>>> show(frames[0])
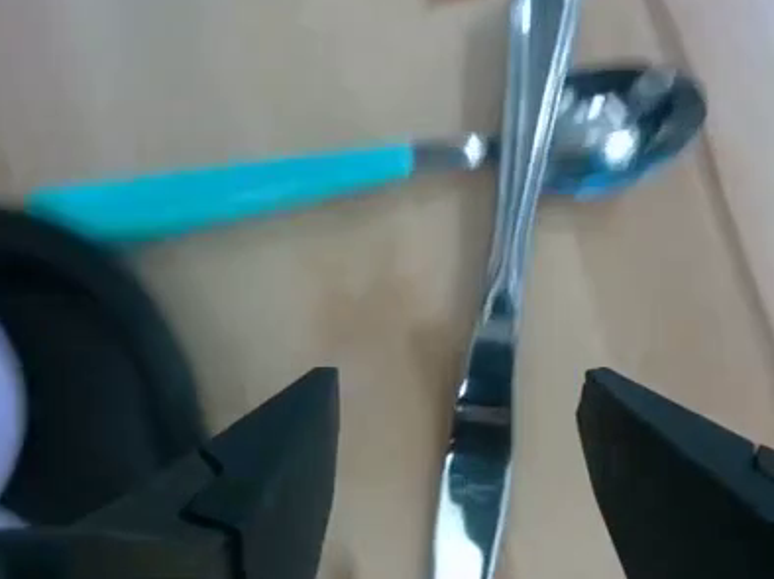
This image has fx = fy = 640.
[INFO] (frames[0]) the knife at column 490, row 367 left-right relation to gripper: Right.
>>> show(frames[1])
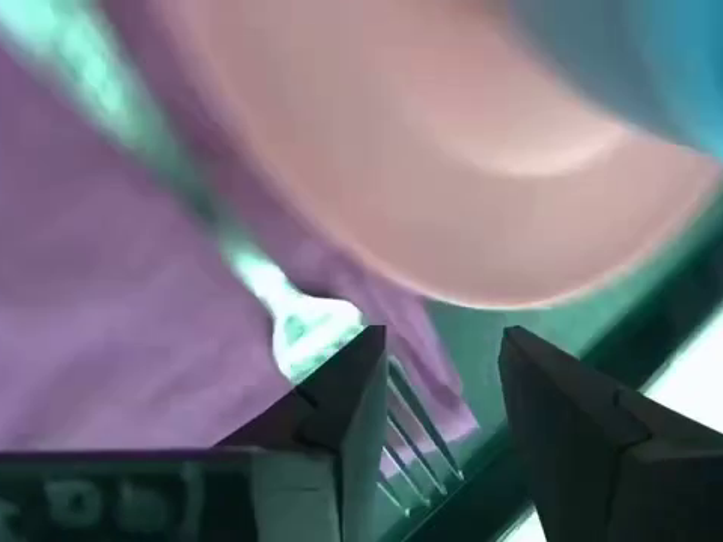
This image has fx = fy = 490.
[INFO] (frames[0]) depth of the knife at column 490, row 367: 7.4 inches.
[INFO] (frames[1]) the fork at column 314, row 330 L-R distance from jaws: Left by 1.5 inches.
